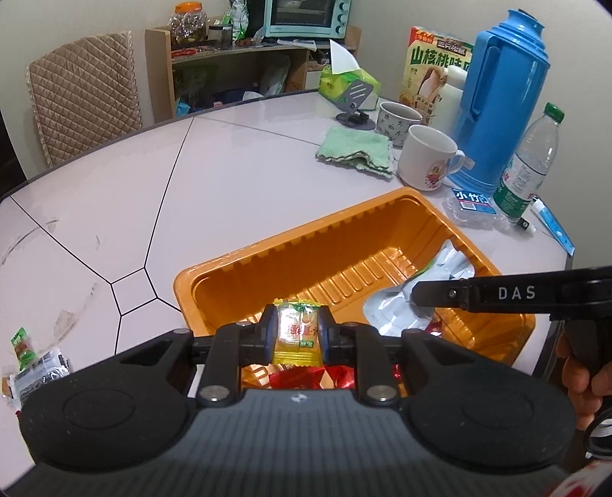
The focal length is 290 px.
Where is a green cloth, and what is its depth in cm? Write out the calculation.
Location: (366, 150)
Edges: (324, 139), (392, 158)
Size in pixels = √((392 - 324)² + (158 - 139)²) = 71 px
Physical size ≈ 11.8 cm
Depth = focal length × physical size / size in pixels = 290 × 11.8 / 71 = 48.2 cm
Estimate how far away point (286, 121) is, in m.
0.55
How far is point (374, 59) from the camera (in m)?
1.11
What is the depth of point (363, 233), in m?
0.29
